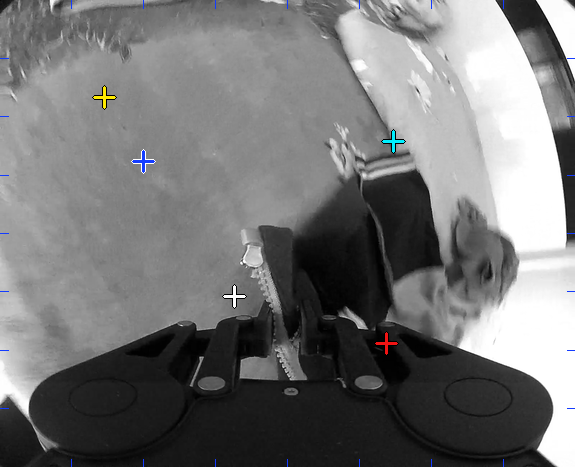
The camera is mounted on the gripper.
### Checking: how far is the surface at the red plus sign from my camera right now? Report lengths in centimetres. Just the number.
8.1

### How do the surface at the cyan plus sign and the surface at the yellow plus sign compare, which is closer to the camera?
surface at the yellow plus sign

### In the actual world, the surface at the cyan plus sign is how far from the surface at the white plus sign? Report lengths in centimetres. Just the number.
42.2

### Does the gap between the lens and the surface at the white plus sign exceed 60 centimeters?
nope

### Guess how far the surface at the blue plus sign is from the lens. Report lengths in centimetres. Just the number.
21.2

